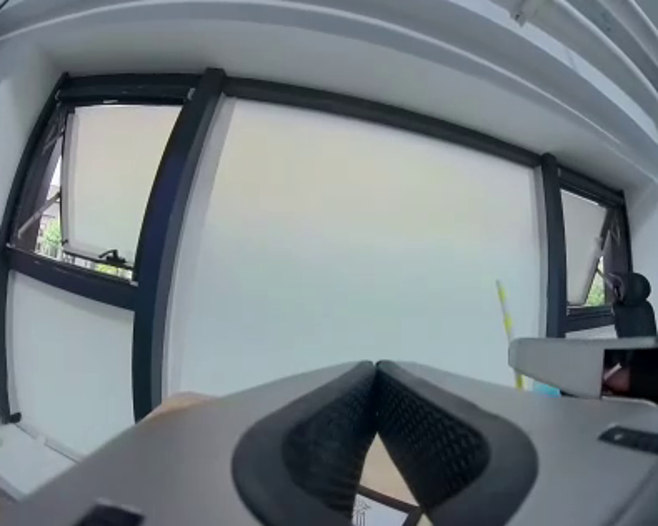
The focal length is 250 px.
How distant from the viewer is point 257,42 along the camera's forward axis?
63.4 centimetres

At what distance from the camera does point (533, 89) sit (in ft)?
2.12

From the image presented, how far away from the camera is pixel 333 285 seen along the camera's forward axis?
84.9 cm

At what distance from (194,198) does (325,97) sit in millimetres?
609

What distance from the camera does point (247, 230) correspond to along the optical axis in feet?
2.76

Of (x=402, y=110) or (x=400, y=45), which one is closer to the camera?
(x=400, y=45)

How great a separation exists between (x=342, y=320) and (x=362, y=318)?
6.8 centimetres

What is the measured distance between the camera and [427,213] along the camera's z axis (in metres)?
0.90

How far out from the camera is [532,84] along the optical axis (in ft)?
2.15

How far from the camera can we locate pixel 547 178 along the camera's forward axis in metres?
0.90

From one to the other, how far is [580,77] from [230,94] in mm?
1480

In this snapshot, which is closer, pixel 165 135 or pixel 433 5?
pixel 433 5

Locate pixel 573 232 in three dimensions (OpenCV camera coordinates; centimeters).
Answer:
(143.1, -14.8, 105.7)

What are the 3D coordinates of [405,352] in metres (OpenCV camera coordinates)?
(0.264, 0.323, 0.851)

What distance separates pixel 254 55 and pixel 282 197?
51.2 cm

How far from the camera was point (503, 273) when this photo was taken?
907 mm

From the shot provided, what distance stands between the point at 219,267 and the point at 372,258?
0.52 metres

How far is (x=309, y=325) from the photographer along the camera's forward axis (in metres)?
0.83

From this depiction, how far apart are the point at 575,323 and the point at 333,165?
1364 millimetres

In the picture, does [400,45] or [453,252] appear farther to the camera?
[453,252]

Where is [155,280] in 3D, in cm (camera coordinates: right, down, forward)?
(-52.4, 6.1, 71.1)
